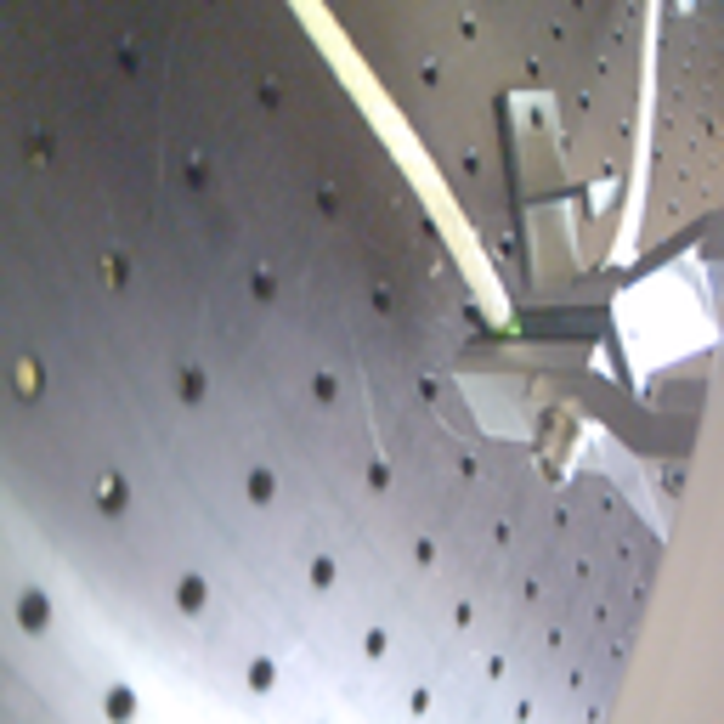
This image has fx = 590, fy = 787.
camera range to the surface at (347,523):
147 millimetres
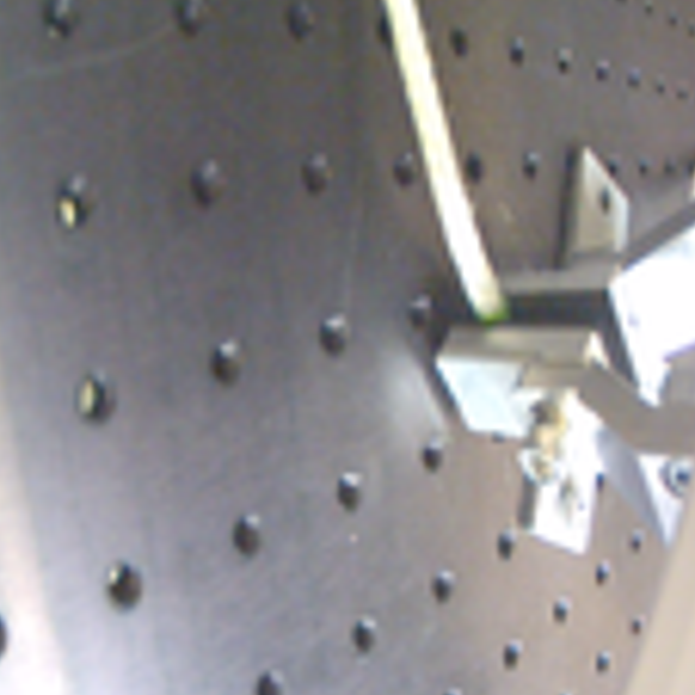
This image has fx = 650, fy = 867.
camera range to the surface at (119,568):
103 millimetres
